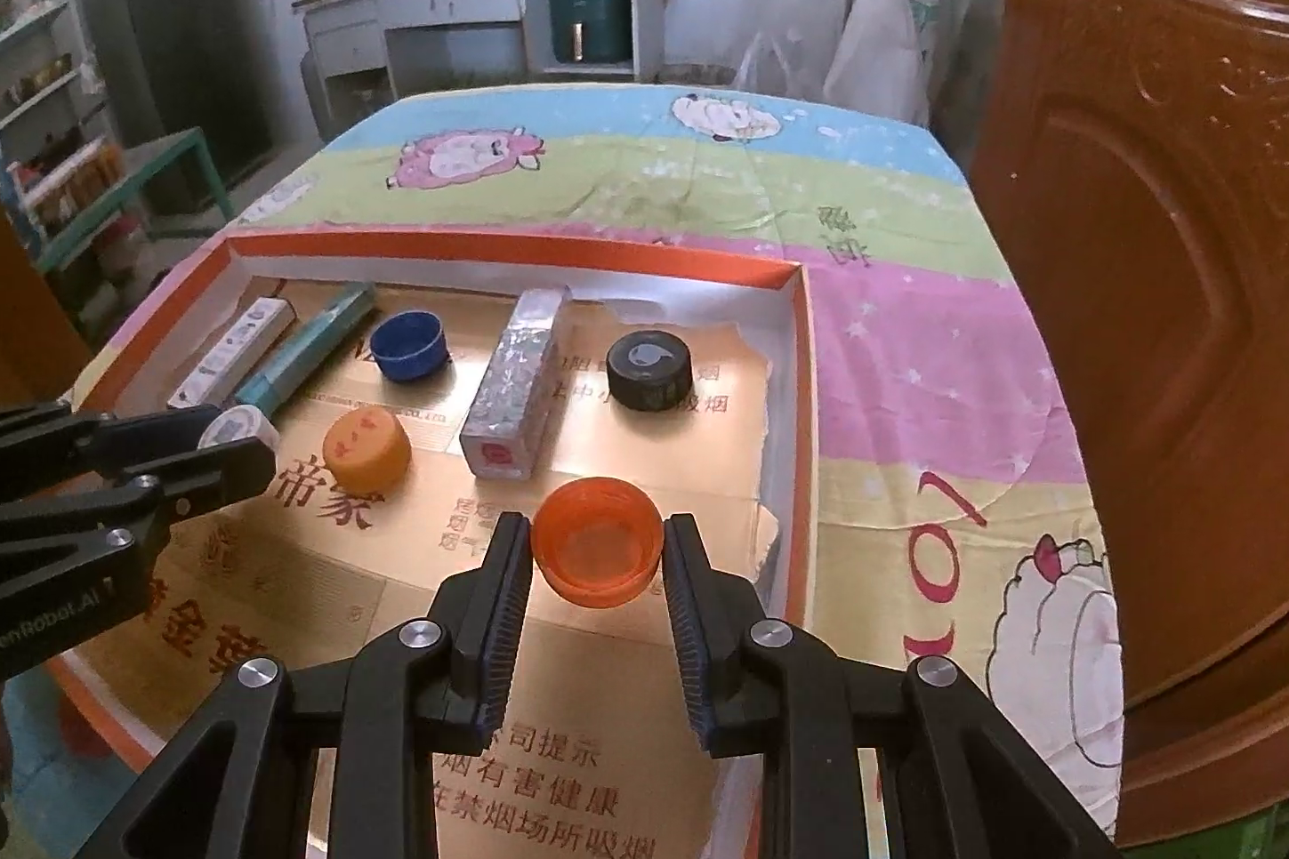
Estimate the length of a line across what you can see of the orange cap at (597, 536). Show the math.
True size ~ 3.0 cm
Opposite edges: (597, 477), (597, 609)
Apparent size = 609 - 477 = 132 px
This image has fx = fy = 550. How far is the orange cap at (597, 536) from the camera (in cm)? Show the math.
Distance = focal length * true size / apparent size = 550 * 3.0 / 132 = 12.5 cm
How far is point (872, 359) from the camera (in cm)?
20.4
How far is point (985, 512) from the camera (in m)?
0.153
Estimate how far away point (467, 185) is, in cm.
32.7
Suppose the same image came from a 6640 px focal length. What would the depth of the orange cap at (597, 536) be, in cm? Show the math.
Distance = focal length * true size / apparent size = 6640 * 3.0 / 132 = 150.9 cm
